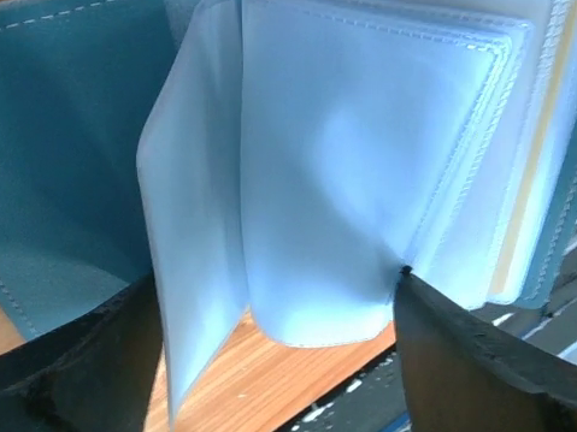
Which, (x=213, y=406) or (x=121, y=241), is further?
(x=213, y=406)

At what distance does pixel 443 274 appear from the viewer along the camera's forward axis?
13.9 centimetres

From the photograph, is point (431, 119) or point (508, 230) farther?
point (508, 230)

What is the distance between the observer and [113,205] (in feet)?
0.406

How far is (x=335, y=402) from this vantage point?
243 mm

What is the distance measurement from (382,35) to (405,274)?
0.210 ft

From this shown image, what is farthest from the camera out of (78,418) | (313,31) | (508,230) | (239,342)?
(239,342)

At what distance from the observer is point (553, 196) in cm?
12.3

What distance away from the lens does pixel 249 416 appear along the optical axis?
218 millimetres

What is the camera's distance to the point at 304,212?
128 mm

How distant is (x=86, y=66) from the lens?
0.105m

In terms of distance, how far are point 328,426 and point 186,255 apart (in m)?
0.168

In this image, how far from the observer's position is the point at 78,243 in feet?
0.415

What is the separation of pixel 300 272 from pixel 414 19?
0.229 ft

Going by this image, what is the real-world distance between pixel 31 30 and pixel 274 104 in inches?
1.95

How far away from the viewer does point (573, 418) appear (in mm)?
58

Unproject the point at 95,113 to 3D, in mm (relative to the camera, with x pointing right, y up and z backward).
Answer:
(-41, 22, -111)

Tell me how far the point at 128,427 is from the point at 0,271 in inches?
1.98

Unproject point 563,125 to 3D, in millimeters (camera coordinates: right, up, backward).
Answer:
(58, 19, -110)

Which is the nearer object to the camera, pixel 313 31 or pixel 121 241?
pixel 313 31

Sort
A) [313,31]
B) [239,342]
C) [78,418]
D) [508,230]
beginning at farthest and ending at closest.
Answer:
[239,342] > [508,230] > [313,31] > [78,418]

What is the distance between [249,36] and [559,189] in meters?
0.079

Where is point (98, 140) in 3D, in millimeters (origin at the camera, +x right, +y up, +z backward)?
(-42, 17, -114)
